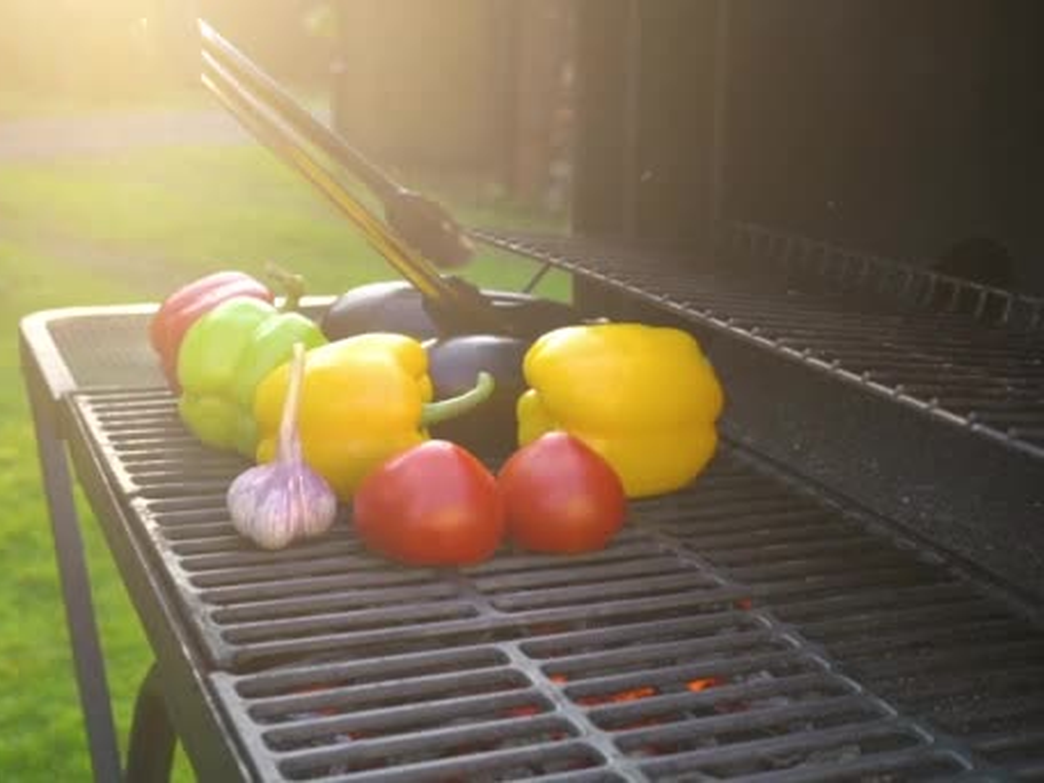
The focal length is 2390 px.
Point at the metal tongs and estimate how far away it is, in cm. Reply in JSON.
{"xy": [399, 204], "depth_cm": 131.1}
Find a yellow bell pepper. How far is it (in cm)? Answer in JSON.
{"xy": [358, 406], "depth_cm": 124.0}
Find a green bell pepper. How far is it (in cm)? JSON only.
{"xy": [236, 367], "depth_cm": 132.7}
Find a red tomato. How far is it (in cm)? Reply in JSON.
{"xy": [431, 507], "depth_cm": 113.5}
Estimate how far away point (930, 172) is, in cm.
129.9
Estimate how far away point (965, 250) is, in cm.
128.3
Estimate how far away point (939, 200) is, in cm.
129.4
